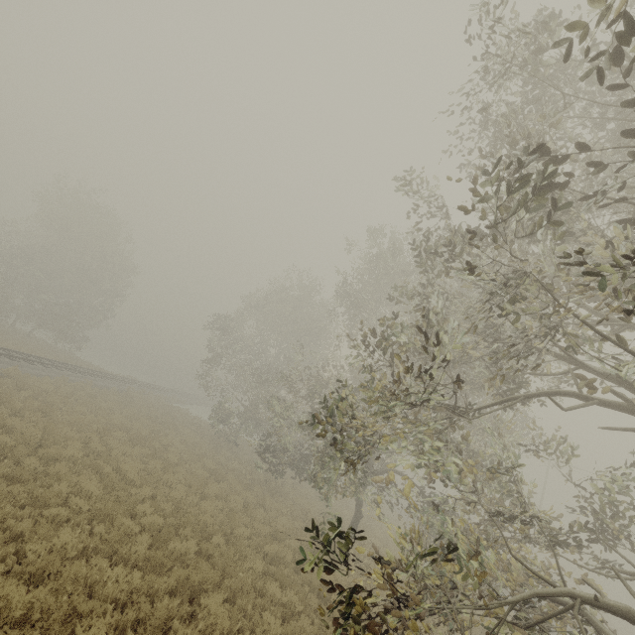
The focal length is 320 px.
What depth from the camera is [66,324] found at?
106 feet

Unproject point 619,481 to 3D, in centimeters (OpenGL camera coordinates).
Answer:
(681, -370, -715)

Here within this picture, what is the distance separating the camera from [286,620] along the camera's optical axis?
7.54m

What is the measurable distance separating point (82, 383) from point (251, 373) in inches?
467

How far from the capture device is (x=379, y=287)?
20078 mm

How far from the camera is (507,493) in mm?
8875

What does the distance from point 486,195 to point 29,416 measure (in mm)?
16368

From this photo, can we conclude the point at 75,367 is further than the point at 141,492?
Yes

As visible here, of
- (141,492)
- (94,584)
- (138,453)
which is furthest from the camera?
(138,453)

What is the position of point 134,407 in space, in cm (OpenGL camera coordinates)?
(-1378, -676, -2391)

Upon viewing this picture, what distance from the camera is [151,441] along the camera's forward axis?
631 inches

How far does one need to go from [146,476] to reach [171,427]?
36.1 ft

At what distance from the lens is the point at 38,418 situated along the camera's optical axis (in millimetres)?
12461

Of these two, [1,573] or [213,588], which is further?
[213,588]

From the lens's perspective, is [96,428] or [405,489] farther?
[96,428]

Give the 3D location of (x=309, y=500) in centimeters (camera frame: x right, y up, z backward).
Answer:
(-56, -1221, -2117)

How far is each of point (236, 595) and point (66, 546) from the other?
403cm

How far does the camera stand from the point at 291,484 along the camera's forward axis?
21359 mm

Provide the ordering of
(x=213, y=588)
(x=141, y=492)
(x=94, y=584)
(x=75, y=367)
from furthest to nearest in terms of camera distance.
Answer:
(x=75, y=367) → (x=141, y=492) → (x=213, y=588) → (x=94, y=584)

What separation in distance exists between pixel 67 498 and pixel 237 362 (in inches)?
807

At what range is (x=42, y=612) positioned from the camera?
195 inches

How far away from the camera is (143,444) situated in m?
15.8
